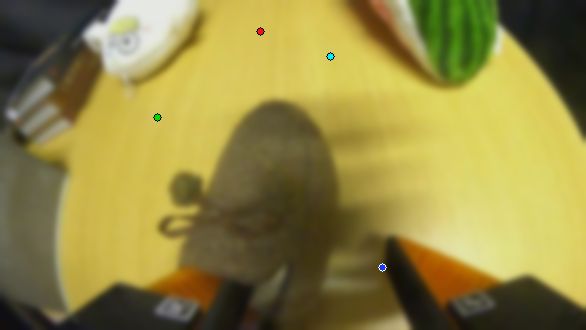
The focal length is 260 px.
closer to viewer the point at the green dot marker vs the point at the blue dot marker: the point at the blue dot marker
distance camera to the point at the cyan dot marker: 25.1 cm
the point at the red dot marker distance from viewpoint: 30.7 cm
